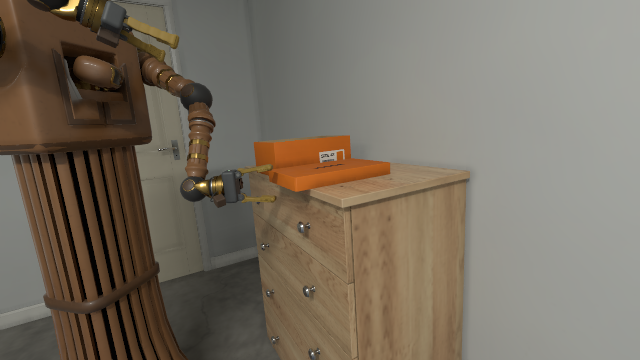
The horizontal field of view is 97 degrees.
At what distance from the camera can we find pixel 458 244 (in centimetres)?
87.0

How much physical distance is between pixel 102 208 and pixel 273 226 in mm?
535

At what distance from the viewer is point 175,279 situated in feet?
7.41

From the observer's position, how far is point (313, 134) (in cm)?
164.1

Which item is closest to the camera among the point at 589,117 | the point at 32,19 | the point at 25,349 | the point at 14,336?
the point at 589,117

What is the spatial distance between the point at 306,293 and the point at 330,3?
123.6 centimetres

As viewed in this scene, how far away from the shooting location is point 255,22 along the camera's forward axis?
7.128 ft

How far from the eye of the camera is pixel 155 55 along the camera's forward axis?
69.7cm

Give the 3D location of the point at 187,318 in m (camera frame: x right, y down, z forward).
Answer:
(-0.817, 0.854, 1.767)

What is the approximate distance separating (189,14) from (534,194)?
236.0 cm

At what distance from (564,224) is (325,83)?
112.2 cm

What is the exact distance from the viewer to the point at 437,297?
0.85m

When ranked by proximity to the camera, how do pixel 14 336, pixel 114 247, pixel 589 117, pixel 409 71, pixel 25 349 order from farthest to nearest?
pixel 14 336 > pixel 25 349 > pixel 409 71 > pixel 114 247 > pixel 589 117

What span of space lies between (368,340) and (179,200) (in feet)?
6.29

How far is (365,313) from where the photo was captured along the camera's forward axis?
0.71 meters

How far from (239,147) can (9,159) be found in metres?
1.37

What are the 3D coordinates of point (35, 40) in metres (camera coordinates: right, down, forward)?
(-0.645, -0.316, 0.650)

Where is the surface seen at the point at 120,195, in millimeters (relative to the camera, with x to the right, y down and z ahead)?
(-607, 47, 872)

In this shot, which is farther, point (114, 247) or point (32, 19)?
point (114, 247)

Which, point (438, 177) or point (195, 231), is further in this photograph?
point (195, 231)

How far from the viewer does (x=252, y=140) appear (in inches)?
95.19

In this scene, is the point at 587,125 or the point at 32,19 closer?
the point at 587,125

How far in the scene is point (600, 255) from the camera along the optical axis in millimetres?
610
